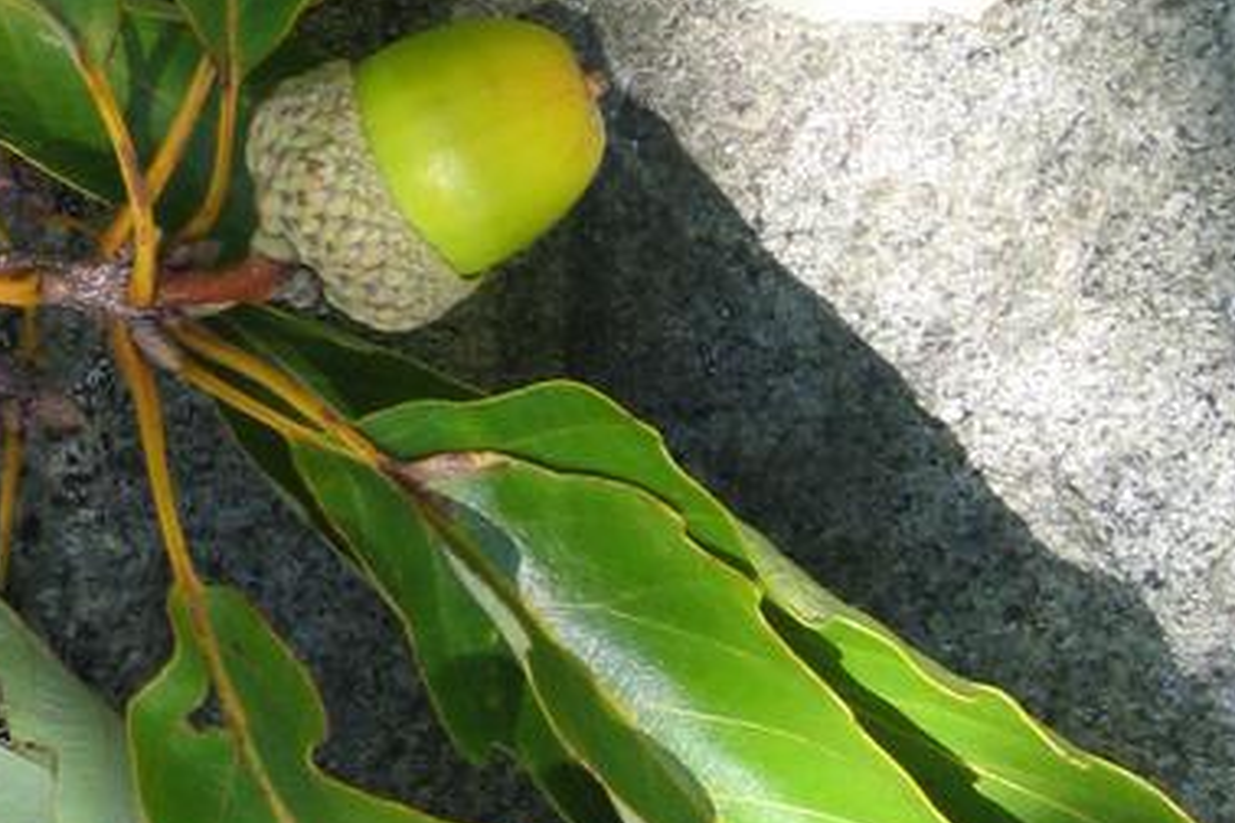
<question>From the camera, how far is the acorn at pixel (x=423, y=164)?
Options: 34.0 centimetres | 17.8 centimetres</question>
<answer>34.0 centimetres</answer>
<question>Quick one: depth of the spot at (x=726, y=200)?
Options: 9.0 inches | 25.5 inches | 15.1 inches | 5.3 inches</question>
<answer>15.1 inches</answer>
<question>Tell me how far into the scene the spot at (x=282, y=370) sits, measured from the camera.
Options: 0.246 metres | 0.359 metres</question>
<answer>0.359 metres</answer>
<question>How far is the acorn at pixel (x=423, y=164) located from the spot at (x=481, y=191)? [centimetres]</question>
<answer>0.5 centimetres</answer>
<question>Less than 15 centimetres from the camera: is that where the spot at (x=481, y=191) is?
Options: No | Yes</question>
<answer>No</answer>
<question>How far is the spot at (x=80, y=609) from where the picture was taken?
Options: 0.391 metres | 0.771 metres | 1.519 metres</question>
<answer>0.391 metres</answer>
